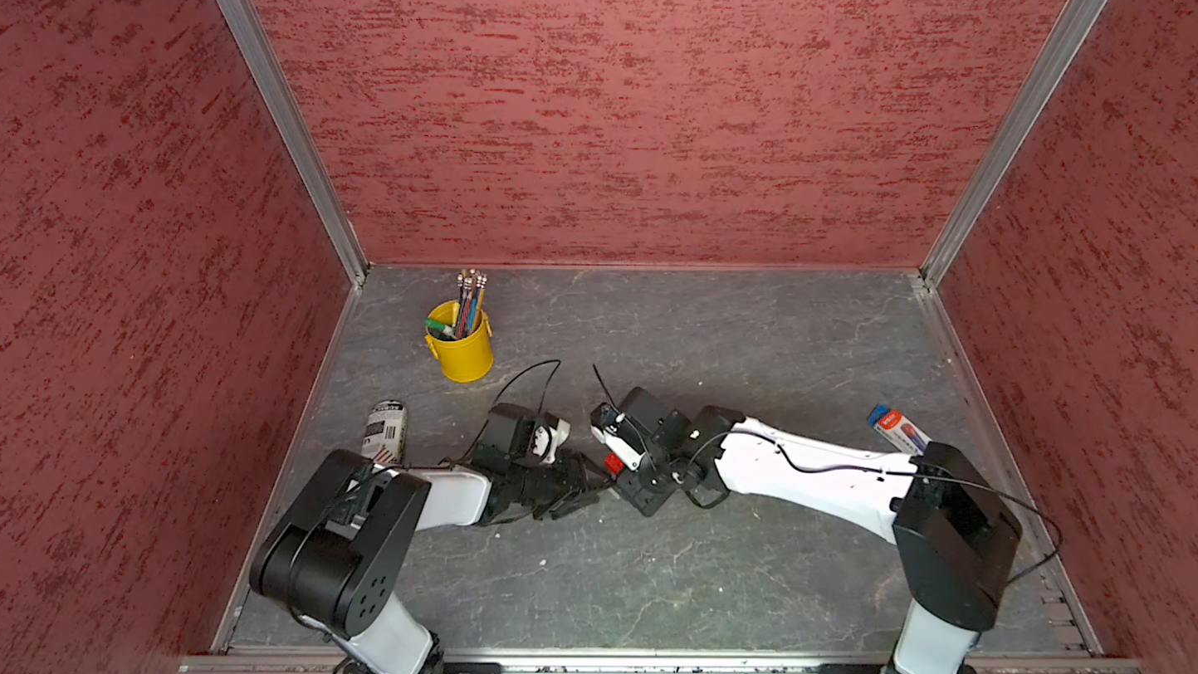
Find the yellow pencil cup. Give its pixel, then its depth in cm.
(462, 358), 101.0 cm
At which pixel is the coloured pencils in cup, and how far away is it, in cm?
(471, 285), 97.0 cm
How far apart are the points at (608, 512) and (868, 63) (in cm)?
79.8
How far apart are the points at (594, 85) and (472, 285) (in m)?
0.37
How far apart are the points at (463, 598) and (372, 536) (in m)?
0.42
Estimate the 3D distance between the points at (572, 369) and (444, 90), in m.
0.51
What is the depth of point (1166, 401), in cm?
74.4
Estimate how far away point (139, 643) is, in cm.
70.4
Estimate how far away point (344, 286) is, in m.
1.26
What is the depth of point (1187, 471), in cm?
71.3
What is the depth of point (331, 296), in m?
1.18
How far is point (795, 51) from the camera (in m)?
0.91
